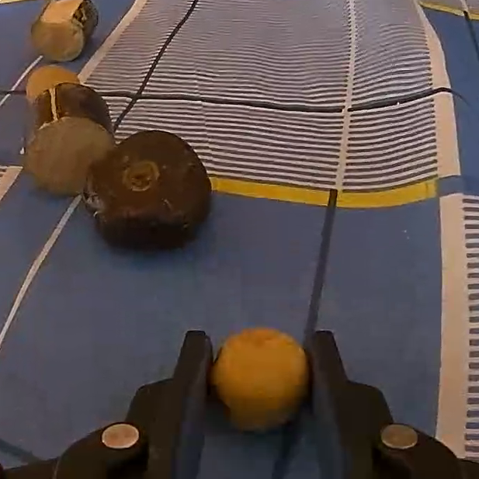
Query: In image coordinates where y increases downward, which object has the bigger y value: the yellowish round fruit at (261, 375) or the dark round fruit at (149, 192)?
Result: the yellowish round fruit
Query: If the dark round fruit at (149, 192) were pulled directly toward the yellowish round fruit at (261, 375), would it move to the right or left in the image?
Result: right
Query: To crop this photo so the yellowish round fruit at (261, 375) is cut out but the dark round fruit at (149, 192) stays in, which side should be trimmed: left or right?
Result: right
